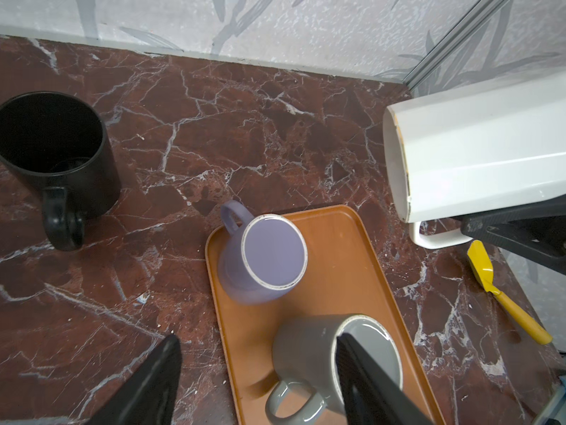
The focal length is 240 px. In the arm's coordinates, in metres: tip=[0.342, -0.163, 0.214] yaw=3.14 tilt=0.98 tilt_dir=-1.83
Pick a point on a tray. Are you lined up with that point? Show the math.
Tray: at (344, 258)
Spot straight below the gripper: (191, 344)
Gap right in the picture ≈ 0.222 m
Gap up in the picture ≈ 0.111 m
Picture right, in the arm's axes = (cos(yaw), sin(yaw)) = (cos(3.14), sin(3.14)) = (-1.000, 0.002)
Picture up, in the arm's axes = (-sin(yaw), cos(yaw)) = (-0.002, -1.000)
Move = gap right × picture right + gap up × picture up = 0.222 × (-1.000, 0.002) + 0.111 × (-0.002, -1.000) = (-0.222, -0.111) m
New position = tip + move = (0.342, -0.163) + (-0.222, -0.111) = (0.120, -0.274) m
Distance to move = √((-0.222)² + (-0.111)²) = 0.248 m
Lined up (within 0.02 m)? 0.248 ≥ 0.02, so no
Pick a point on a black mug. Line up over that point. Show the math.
Black mug: at (52, 154)
Spot straight below the gripper: (191, 344)
Gap right in the picture ≈ -0.172 m
Gap up in the picture ≈ 0.176 m
Picture right, in the arm's axes = (cos(yaw), sin(yaw)) = (cos(3.14), sin(3.14)) = (-1.000, 0.002)
Picture up, in the arm's axes = (-sin(yaw), cos(yaw)) = (-0.002, -1.000)
Move = gap right × picture right + gap up × picture up = -0.172 × (-1.000, 0.002) + 0.176 × (-0.002, -1.000) = (0.172, -0.176) m
New position = tip + move = (0.342, -0.163) + (0.172, -0.176) = (0.514, -0.339) m
Distance to move = √(0.172² + (-0.176)²) = 0.246 m
Lined up before the move (within 0.02 m)? 0.246 ≥ 0.02, so no
